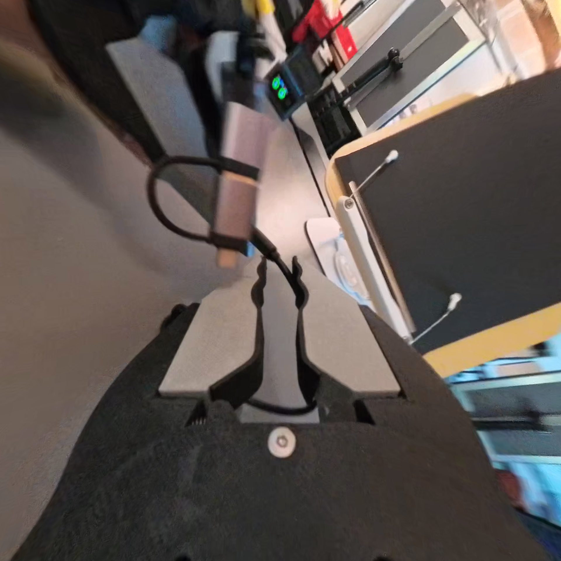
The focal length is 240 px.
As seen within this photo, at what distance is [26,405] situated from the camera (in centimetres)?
10.8

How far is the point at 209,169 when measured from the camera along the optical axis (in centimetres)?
12.0

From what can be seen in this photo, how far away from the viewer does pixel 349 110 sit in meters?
0.726

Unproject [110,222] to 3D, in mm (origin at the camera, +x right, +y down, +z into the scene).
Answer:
(-116, -39, 160)

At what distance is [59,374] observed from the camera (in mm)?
119

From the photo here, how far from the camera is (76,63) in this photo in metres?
0.080

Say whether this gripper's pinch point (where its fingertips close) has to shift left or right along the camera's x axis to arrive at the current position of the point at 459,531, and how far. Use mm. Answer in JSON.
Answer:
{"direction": "right", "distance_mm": 30}

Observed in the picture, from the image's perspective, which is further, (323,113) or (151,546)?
(323,113)

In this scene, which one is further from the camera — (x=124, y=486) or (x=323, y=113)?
(x=323, y=113)

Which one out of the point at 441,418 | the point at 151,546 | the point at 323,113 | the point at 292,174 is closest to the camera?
the point at 151,546

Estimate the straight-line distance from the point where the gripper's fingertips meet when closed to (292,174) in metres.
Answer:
0.325

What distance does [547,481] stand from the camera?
343.5 centimetres

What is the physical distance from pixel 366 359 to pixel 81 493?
72 mm

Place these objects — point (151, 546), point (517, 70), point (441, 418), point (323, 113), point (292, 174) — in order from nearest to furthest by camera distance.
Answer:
point (151, 546) < point (441, 418) < point (292, 174) < point (323, 113) < point (517, 70)

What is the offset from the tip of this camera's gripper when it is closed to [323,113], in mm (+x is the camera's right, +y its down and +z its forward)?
(136, -509, 585)

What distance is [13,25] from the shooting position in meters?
0.094

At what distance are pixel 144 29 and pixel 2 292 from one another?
0.446 ft

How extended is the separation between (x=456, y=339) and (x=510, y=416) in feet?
2.012

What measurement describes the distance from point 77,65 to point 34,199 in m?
0.091

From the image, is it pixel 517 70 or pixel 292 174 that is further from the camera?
pixel 517 70

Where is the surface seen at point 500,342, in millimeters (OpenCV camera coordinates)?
(294, 82, 314)

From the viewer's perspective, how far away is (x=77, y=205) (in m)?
0.148

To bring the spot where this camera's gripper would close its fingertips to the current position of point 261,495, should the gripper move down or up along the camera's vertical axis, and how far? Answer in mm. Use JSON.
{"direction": "down", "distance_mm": 53}

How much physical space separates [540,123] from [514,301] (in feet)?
0.765

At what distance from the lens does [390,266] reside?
1.029ft

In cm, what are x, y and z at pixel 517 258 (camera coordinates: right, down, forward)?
(31.0, -2.9, 30.8)

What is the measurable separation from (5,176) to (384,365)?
204 millimetres
